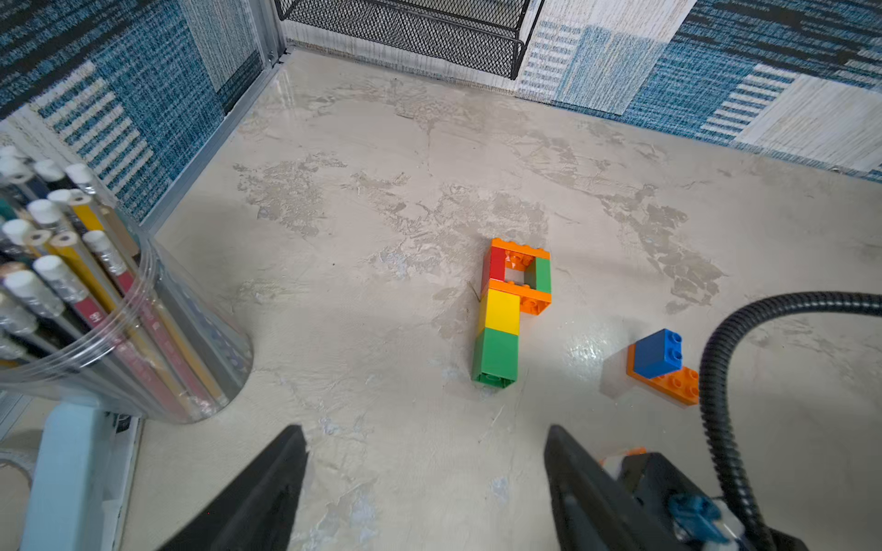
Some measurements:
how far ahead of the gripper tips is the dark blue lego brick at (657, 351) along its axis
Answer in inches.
around 6 in
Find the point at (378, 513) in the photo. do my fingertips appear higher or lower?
higher
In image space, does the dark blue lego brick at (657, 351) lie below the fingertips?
no
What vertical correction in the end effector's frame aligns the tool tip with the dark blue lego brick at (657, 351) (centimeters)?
down by 10 cm
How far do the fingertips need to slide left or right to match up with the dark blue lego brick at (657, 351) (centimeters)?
right by 21 cm
